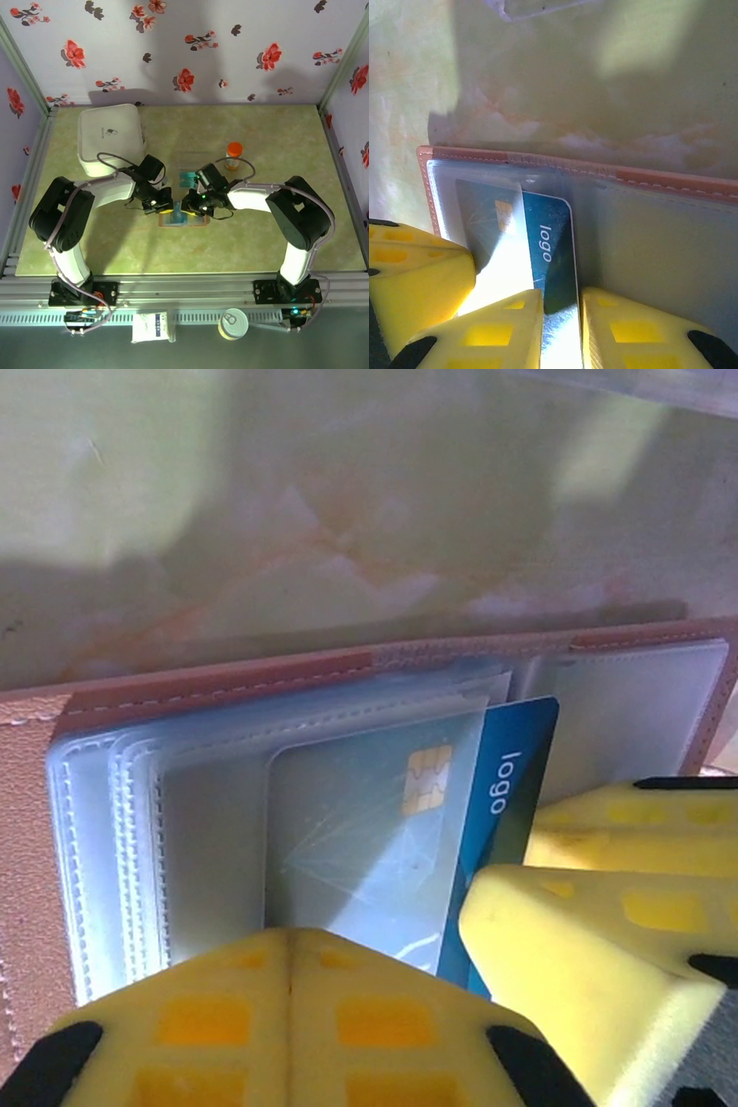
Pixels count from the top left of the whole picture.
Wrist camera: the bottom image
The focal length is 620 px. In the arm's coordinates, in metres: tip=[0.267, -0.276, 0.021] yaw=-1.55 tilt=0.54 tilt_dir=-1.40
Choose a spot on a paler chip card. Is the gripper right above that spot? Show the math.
Paler chip card: at (361, 827)
Where the gripper would land: (290, 923)
Offset right in the image ≈ 0.010 m
Offset up in the image ≈ 0.015 m
Image right, in the arm's axes = (cos(yaw), sin(yaw)) = (cos(-1.55), sin(-1.55)) = (0.021, -1.000)
Image up, in the arm's axes = (-sin(yaw), cos(yaw)) = (1.000, 0.021)
Move = offset right * image right + offset up * image up = 0.010 * (0.021, -1.000) + 0.015 * (1.000, 0.021) = (0.015, -0.010) m
Goal = tip + move = (0.267, -0.276) + (0.015, -0.010) = (0.282, -0.286) m
Distance to move = sqrt(0.015^2 + (-0.010)^2) = 0.018 m
Lined up (within 0.02 m)? 0.018 < 0.02, so yes
